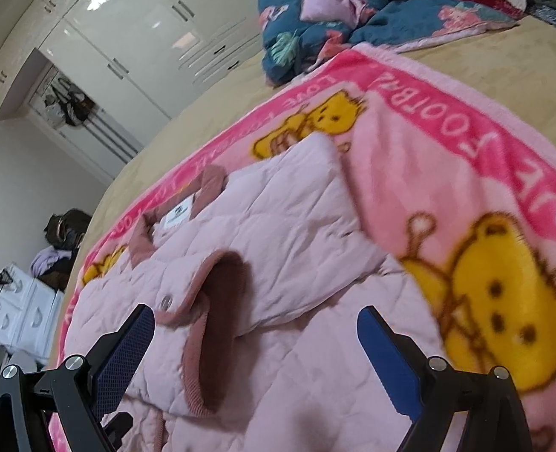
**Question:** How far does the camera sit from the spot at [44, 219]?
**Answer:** 1775 mm

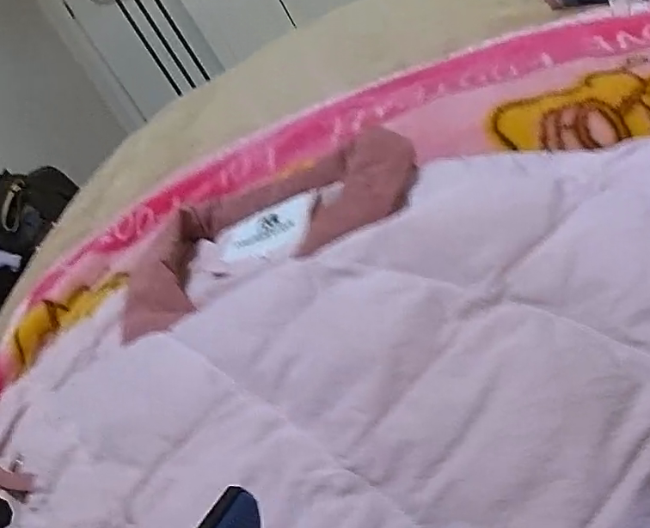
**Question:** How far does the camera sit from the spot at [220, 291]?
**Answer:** 355 mm

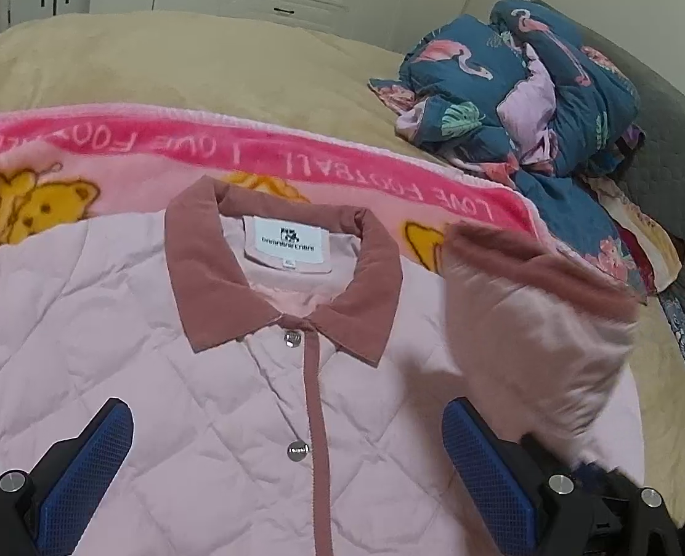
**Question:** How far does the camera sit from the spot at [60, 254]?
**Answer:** 260 mm

